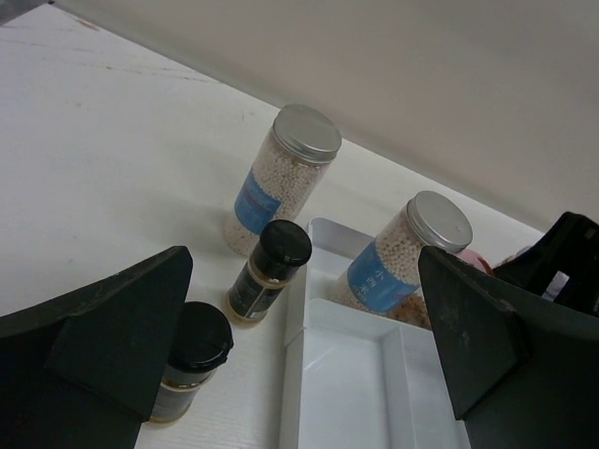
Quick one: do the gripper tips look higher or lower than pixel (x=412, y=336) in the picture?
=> higher
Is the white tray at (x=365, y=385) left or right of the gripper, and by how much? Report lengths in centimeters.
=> right: 4.9 cm
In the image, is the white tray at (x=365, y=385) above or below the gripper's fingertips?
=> below
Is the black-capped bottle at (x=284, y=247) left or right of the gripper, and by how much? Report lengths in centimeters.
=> left: 1.8 cm
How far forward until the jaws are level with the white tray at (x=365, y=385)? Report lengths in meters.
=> 0.022 m
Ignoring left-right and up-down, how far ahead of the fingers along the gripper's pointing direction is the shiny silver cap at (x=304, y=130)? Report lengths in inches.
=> 6.5 in
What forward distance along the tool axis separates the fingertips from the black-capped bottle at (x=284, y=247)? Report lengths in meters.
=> 0.077 m
